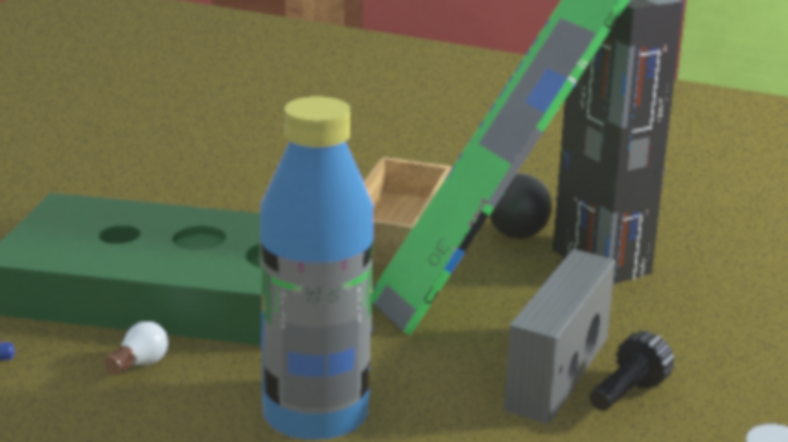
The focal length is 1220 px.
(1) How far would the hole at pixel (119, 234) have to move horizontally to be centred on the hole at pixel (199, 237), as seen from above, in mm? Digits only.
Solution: 47
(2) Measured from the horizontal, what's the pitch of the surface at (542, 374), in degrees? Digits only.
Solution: 90
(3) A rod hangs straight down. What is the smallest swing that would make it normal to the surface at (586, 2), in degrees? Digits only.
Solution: 53
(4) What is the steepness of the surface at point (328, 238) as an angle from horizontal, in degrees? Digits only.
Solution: 89
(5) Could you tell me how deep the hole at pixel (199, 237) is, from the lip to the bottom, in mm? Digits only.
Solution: 6
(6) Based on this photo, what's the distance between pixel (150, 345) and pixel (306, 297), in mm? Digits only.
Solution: 119
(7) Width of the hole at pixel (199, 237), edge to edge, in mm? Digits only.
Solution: 32
